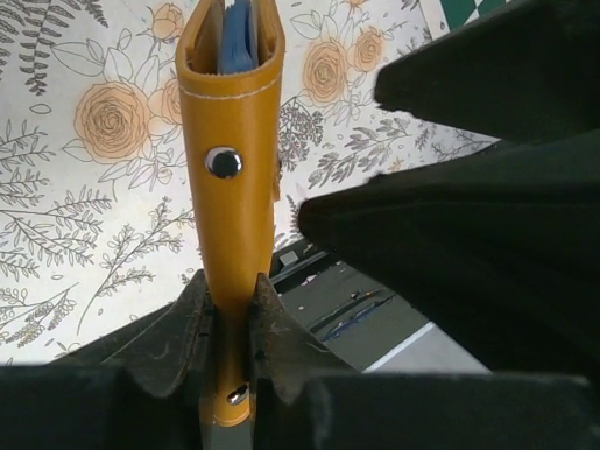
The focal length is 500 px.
### Guess how far the spot at column 70, row 82 is from the lens.
A) 12 cm B) 22 cm C) 7 cm
B)

### What distance separates the spot at column 66, row 247 from the spot at column 70, row 82?
A) 2 cm B) 4 cm C) 8 cm
C)

### How far apart, point to point, are the spot at column 2, row 75 and the spot at column 480, row 289?
A) 20 cm B) 11 cm
A)

### Of the spot at column 167, row 47 and the spot at column 480, row 289, which one is farther from the camera?
A) the spot at column 480, row 289 B) the spot at column 167, row 47
B)

